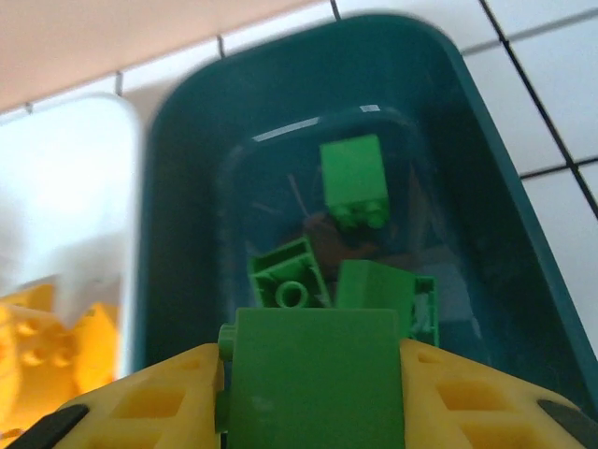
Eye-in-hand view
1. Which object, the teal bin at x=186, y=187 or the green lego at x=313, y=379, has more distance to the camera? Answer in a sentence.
The more distant is the teal bin.
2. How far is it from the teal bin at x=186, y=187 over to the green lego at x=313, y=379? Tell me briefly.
Best guess: 16.7cm.
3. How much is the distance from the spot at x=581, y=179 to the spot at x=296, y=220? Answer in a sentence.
My estimate is 15.9cm.
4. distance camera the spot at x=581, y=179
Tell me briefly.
19.8cm or so.
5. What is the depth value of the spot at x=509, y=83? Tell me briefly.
About 23.0cm.
